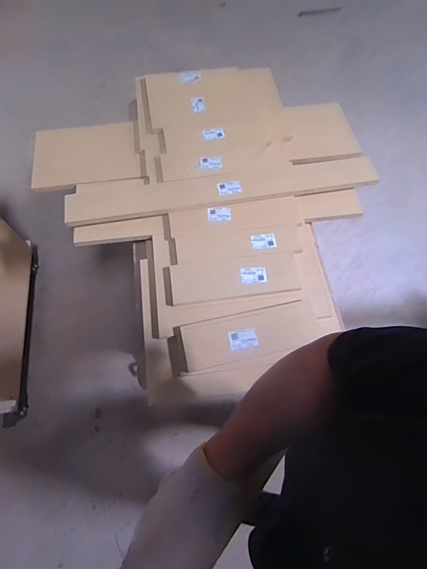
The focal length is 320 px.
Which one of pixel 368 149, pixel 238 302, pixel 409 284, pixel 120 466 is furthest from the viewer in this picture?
pixel 368 149

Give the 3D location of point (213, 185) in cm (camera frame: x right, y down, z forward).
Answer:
(0.1, -25.7, 81.6)

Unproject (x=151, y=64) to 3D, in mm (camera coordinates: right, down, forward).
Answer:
(-363, -1299, 1865)

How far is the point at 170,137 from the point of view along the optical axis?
0.88 metres

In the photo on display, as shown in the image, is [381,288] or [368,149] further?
[368,149]

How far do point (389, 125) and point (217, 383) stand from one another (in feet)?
6.09

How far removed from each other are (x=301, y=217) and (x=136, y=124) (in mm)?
550

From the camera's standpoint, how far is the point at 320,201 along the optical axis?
2.690ft

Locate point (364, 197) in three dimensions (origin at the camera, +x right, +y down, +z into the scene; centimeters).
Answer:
(72.5, -41.9, 152.5)

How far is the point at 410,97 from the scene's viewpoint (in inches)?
71.80

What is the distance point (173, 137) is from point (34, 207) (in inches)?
35.30

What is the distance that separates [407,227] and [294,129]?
865 millimetres

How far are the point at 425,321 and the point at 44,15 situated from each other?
270.5cm

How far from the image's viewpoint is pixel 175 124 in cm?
89.6

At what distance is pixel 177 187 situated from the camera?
820mm

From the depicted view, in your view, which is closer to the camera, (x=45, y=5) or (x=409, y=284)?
(x=409, y=284)

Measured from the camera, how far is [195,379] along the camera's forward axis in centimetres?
65.2

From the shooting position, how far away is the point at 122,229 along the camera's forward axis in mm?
795

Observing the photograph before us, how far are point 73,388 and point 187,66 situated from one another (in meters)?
1.90

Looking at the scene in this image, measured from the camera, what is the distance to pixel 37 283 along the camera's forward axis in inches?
56.70

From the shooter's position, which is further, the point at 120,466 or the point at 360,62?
the point at 360,62

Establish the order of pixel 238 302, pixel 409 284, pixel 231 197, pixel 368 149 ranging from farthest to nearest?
pixel 368 149
pixel 409 284
pixel 231 197
pixel 238 302

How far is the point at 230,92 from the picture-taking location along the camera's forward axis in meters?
0.95
